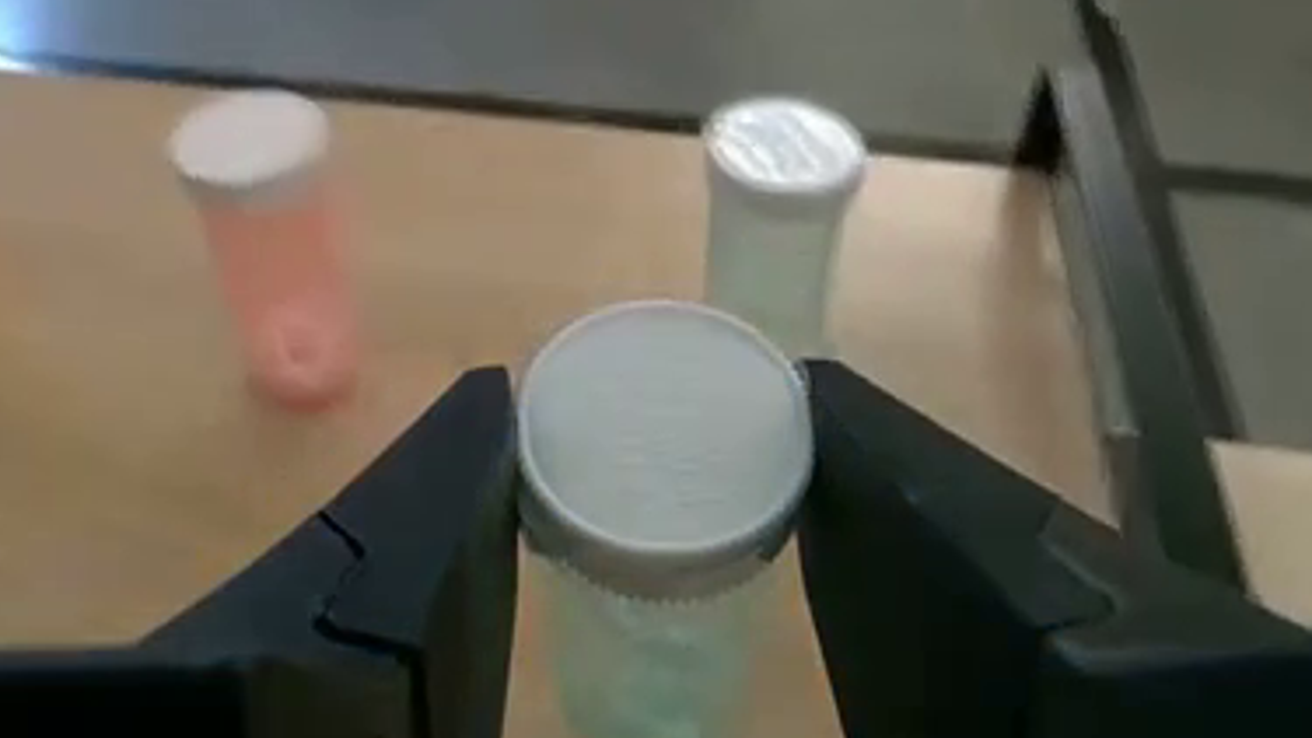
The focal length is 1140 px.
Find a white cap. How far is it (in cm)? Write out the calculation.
Pixel: (659, 396)
Opposite edges: (664, 302), (664, 596)
Apparent size = 596 - 302 = 294 px
Physical size ≈ 2.6 cm
Distance = focal length × physical size / apparent size = 1140 × 2.6 / 294 = 10.1 cm
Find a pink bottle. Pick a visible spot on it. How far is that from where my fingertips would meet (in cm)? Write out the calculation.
Where the fingertips would meet: at (665, 410), depth ≈ 10.9 cm
Pink bottle: at (257, 134), depth ≈ 19.1 cm
Forward = object depth - fingertip depth = 19.1 - 10.9 = 8.2 cm
Right of the fingertips ≈ -6.1 cm
Down from the fingertips ≈ -3.2 cm
Straight-line distance = √(forward² + right² + down²) = √(8.2² + (-6.1)² + (-3.2)²) = 10.7 cm
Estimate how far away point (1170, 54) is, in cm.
206.0
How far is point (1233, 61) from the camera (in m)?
2.04
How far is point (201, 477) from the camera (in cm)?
21.3
